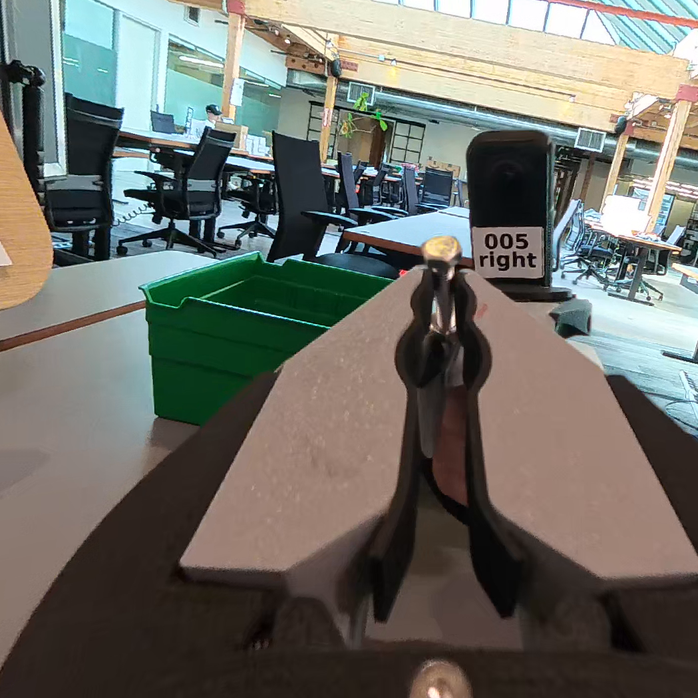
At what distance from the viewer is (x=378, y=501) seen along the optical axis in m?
0.074

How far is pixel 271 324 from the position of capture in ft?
1.280

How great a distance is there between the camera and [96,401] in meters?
0.460

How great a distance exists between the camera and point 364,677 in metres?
0.053

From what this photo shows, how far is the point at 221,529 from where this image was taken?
7.4cm

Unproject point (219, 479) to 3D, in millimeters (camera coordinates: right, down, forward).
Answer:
(-17, 18, 81)

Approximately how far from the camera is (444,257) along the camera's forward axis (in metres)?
0.132

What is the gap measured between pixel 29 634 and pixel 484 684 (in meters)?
0.049

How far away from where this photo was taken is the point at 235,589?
6.8 centimetres

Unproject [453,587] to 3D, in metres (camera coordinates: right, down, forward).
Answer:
(0.062, 0.133, 0.300)

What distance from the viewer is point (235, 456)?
3.33 inches

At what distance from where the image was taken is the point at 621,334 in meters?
4.204

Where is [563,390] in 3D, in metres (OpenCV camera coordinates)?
(0.037, 0.007, 0.087)
